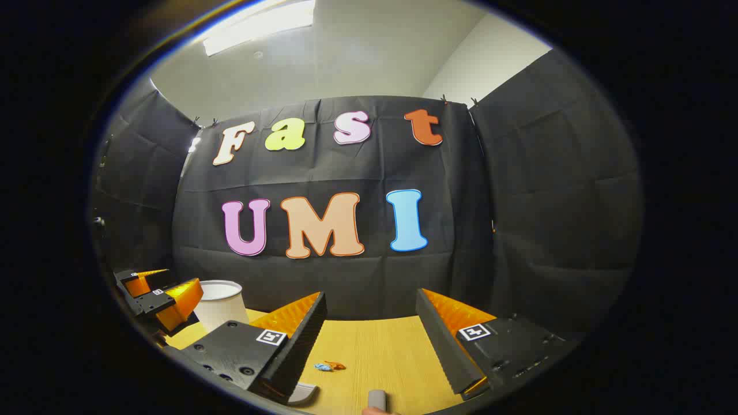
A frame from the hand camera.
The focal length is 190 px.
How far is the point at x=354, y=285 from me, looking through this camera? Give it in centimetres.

Roughly 66.2 cm.

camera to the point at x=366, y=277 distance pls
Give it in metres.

Roughly 0.670 m.

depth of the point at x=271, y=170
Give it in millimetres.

Roughly 682 mm.

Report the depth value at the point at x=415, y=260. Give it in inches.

Roughly 27.2 in.

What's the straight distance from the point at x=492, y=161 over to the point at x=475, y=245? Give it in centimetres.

Roughly 45.9 cm.

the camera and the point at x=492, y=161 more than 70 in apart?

No.

